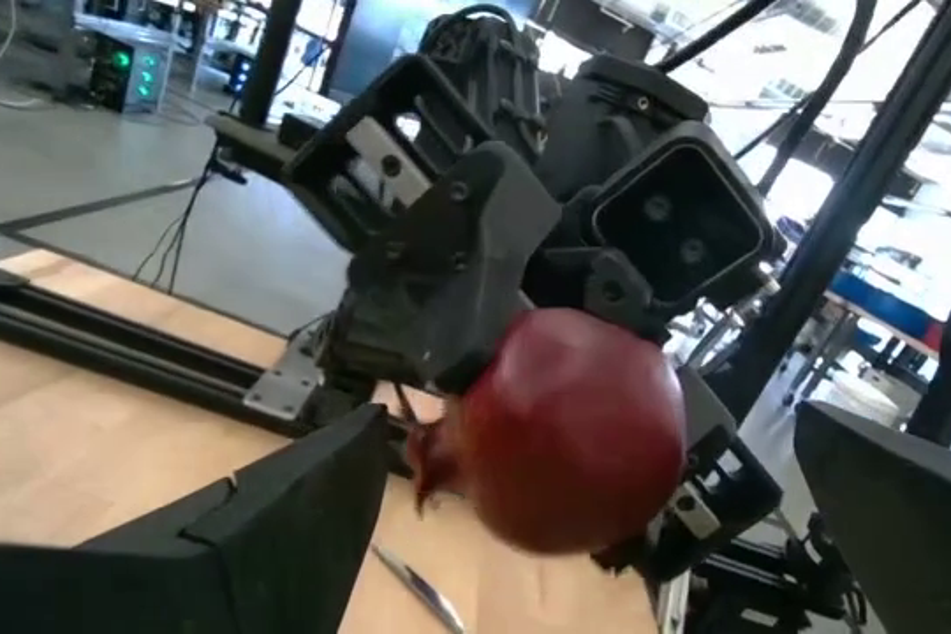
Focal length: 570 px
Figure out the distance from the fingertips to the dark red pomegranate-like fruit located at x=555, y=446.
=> Roughly 1.9 cm
